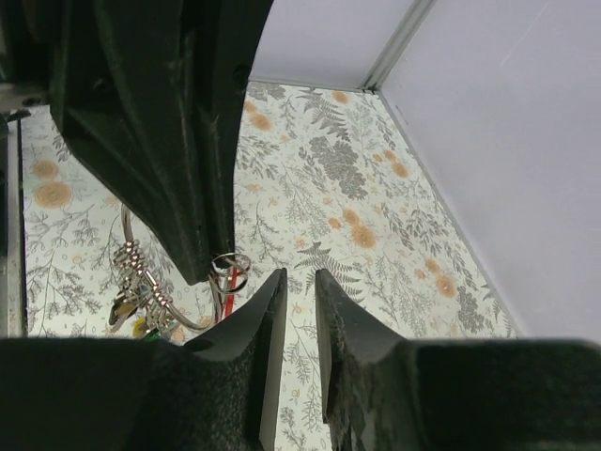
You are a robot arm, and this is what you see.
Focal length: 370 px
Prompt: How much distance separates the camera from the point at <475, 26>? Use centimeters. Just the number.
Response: 69

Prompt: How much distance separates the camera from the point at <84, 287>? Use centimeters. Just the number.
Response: 41

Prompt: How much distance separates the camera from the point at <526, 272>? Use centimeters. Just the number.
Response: 66

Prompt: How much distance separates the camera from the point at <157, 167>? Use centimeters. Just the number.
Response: 12

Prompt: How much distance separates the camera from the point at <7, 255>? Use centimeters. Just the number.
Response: 40

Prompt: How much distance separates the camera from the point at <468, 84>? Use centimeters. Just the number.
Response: 72

